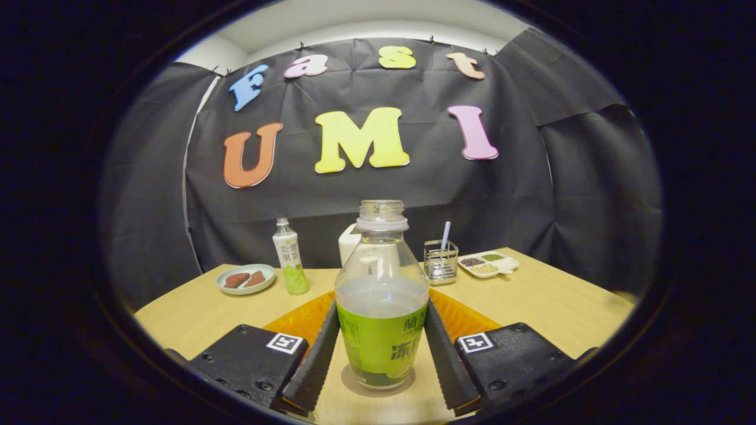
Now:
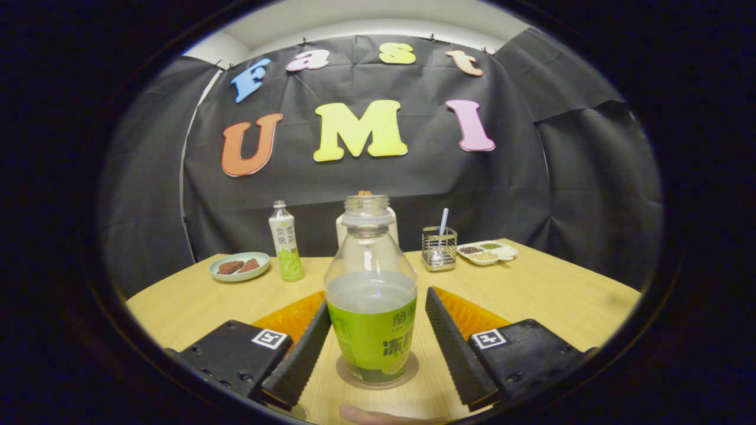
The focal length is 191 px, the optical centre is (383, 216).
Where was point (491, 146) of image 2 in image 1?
[494, 154]
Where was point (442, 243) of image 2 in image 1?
[443, 257]
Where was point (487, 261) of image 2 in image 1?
[488, 274]
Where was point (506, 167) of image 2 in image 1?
[509, 174]
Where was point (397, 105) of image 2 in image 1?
[398, 112]
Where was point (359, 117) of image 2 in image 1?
[360, 126]
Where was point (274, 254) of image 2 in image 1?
[279, 267]
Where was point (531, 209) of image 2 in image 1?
[534, 216]
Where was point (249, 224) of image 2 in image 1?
[253, 236]
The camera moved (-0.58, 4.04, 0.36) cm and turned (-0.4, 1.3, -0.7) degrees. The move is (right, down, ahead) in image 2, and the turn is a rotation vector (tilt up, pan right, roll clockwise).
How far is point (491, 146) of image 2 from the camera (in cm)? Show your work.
Same point in image 1: (494, 154)
Lens distortion: too large to triangulate
Depth ≈ 64.4 cm
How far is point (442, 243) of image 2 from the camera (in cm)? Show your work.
Same point in image 1: (443, 257)
Lens distortion: too large to triangulate
Depth ≈ 43.7 cm
